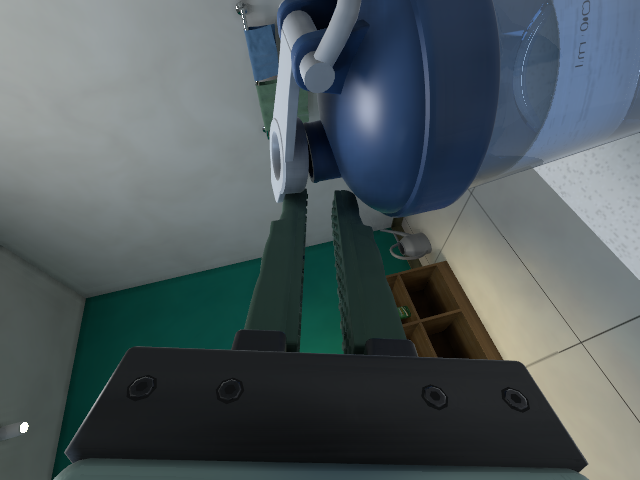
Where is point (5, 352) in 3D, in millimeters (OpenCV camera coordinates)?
(-1825, 653, 1801)

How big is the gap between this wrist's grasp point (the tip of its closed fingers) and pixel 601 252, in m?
1.380

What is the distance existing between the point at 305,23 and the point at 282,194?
67 millimetres

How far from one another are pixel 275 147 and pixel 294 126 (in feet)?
0.112

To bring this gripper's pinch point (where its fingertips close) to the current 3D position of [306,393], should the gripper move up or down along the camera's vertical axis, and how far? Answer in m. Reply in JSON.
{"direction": "down", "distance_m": 0.047}

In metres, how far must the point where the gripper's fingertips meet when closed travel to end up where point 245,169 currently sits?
1.876

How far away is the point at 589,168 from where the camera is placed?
0.177 metres

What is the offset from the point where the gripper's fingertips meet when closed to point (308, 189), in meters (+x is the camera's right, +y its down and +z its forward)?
(-0.082, -0.341, 2.051)

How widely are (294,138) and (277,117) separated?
0.017 metres

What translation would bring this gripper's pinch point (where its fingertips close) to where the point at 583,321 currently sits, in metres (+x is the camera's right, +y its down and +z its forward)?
(1.056, 0.346, 1.077)

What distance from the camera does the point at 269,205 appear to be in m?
2.249

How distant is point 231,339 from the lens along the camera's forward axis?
2.350 meters

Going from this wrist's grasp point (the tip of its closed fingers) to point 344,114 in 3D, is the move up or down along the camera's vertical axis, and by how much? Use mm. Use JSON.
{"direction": "up", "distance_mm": 23}

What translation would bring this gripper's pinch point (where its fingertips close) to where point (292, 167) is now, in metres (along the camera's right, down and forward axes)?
(-0.011, -0.010, -0.040)

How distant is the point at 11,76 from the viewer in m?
1.263

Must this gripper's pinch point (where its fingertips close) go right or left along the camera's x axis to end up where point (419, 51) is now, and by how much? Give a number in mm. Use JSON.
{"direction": "right", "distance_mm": 27}

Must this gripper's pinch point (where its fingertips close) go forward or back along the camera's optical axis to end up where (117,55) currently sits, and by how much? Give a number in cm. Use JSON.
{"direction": "forward", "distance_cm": 112.9}

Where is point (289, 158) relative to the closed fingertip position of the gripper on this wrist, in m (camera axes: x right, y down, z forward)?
(-0.012, -0.013, -0.043)

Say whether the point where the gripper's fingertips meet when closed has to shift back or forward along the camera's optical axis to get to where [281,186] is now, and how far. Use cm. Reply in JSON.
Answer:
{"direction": "back", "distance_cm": 3.3}

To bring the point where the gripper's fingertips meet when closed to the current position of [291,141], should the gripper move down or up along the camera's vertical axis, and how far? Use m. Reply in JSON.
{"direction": "up", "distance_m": 0.018}
